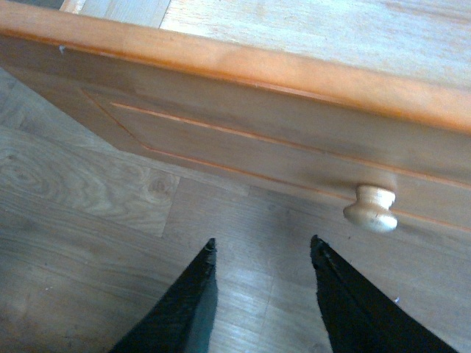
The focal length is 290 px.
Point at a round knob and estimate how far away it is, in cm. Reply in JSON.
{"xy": [372, 208], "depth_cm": 14.2}
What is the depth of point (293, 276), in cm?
45.5
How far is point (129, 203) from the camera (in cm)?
50.9
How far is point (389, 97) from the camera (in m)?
0.086
